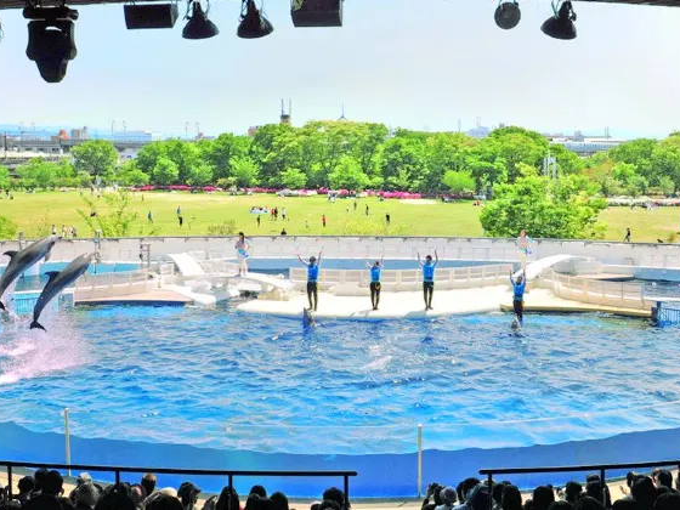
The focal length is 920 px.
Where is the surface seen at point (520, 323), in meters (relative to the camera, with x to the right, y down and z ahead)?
(4.69, 1.79, 23.82)

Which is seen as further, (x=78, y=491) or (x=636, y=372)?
(x=636, y=372)

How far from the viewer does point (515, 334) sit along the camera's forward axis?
2332 centimetres

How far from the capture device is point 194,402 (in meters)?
17.3

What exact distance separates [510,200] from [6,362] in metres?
39.1

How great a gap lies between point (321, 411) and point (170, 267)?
15.2 m

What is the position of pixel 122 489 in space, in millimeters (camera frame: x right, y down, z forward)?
(-1452, 1565, 6113)

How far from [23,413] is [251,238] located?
25843 millimetres

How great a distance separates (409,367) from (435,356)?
1.24 meters

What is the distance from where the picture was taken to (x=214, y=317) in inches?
1016

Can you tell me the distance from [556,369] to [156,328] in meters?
10.7

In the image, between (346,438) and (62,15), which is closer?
(346,438)

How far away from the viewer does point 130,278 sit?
28.7 metres

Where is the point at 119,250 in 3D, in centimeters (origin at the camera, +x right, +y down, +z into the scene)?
(-827, -16, 3445)

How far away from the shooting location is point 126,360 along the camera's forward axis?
68.6 ft

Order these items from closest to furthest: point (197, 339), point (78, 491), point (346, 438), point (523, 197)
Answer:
point (78, 491) → point (346, 438) → point (197, 339) → point (523, 197)

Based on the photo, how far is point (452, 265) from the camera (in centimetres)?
3579

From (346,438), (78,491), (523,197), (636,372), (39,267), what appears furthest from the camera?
(523,197)

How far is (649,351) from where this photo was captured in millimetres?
21399

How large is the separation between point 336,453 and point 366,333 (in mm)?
12800

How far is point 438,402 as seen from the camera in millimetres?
17147

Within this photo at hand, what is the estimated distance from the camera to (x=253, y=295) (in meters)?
28.4
